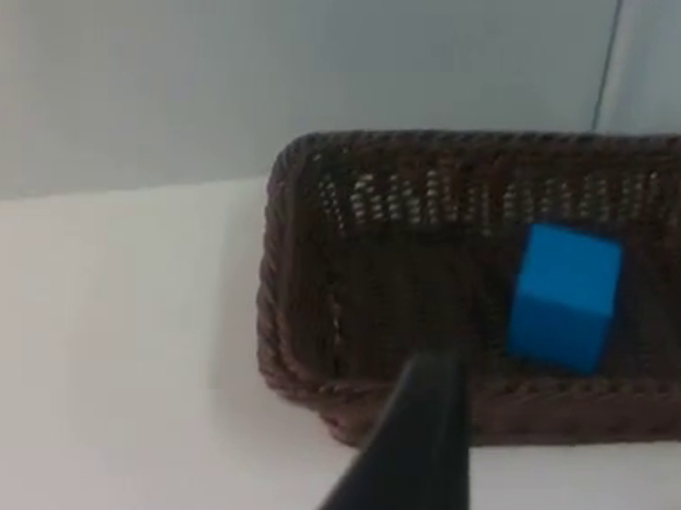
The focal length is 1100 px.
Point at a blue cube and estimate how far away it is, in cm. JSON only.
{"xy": [568, 280], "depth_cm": 56.2}
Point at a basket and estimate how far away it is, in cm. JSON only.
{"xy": [395, 227], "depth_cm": 65.2}
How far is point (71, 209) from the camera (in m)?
0.672
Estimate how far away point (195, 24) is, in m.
0.623
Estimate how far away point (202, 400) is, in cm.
57.2
